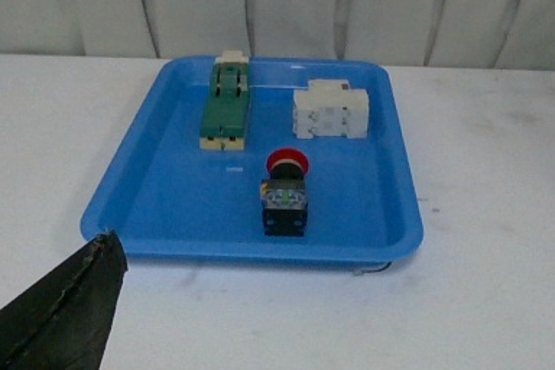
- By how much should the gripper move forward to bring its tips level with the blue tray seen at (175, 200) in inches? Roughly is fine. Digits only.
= 13
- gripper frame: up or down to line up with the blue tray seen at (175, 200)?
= down
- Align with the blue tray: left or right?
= left
